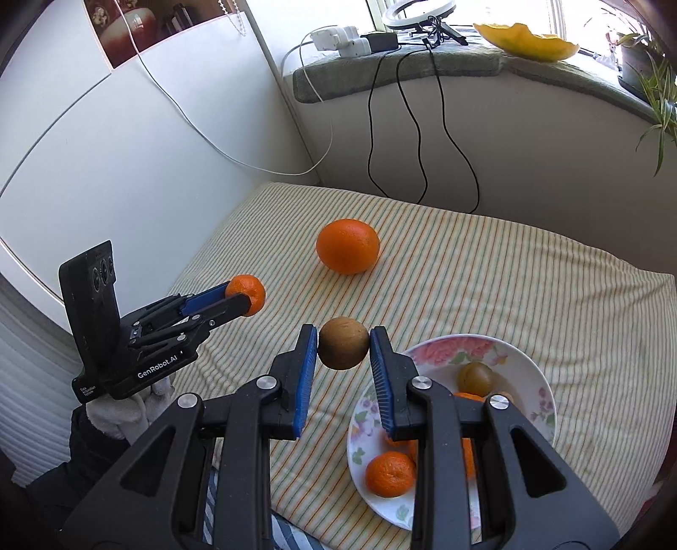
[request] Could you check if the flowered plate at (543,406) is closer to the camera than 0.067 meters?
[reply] No.
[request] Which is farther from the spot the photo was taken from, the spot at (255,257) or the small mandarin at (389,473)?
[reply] The spot at (255,257).
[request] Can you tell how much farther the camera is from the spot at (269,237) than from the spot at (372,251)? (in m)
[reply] Approx. 0.126 meters.
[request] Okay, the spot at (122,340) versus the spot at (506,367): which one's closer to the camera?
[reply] The spot at (122,340).
